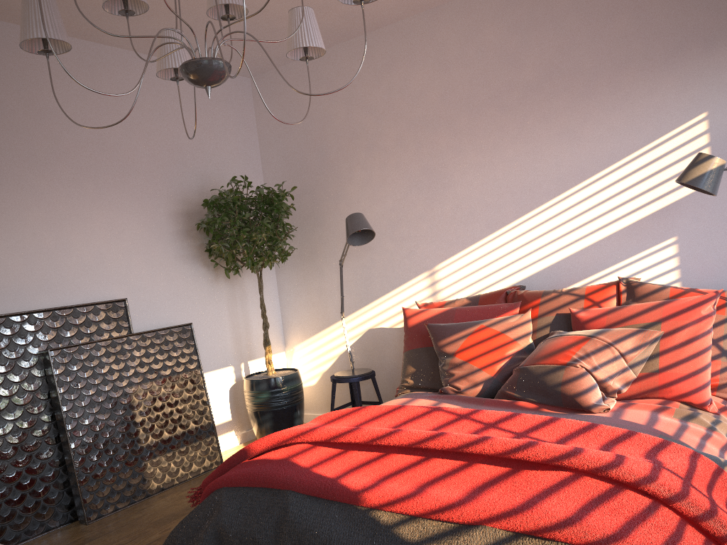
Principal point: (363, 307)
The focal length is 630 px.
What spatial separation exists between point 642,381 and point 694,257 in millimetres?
988

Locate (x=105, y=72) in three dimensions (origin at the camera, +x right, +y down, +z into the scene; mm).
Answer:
(-1698, -1543, 4136)

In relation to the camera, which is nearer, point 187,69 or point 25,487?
point 187,69

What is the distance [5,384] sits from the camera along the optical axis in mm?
3427

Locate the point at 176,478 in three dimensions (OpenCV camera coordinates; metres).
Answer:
(-1.21, 1.11, 4.07)

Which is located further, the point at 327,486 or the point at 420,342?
the point at 420,342

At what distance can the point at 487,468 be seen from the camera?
2150 millimetres

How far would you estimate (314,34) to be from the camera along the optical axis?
8.05 feet

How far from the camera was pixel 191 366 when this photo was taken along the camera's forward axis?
4.32 metres

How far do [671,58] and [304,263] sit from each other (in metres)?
2.92

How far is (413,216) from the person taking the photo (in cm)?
448

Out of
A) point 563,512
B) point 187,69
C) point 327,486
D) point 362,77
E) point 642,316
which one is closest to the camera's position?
point 563,512

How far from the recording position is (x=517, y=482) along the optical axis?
2023 millimetres

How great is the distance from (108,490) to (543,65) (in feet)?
11.9

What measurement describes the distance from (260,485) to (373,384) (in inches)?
88.7

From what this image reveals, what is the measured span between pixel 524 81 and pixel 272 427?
113 inches

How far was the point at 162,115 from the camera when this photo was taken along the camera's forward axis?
448cm

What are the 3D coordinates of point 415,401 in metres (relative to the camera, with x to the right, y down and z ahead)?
(0.27, 0.48, 3.22)

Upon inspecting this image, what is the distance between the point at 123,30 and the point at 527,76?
254 cm

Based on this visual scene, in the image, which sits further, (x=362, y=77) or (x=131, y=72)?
(x=362, y=77)

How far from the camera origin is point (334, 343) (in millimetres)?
5045

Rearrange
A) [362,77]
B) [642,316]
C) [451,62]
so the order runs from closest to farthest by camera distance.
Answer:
[642,316], [451,62], [362,77]

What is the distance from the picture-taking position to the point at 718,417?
276cm
